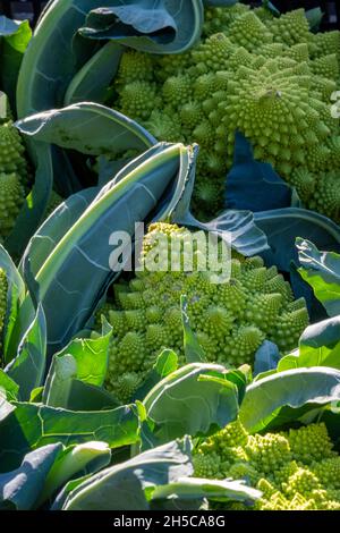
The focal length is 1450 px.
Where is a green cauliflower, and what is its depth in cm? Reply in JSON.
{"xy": [209, 310], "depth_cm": 104.3}
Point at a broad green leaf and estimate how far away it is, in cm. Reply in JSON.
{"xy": [93, 243], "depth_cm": 107.6}
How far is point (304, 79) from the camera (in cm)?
117.3
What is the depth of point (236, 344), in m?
1.035
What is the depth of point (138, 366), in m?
1.042
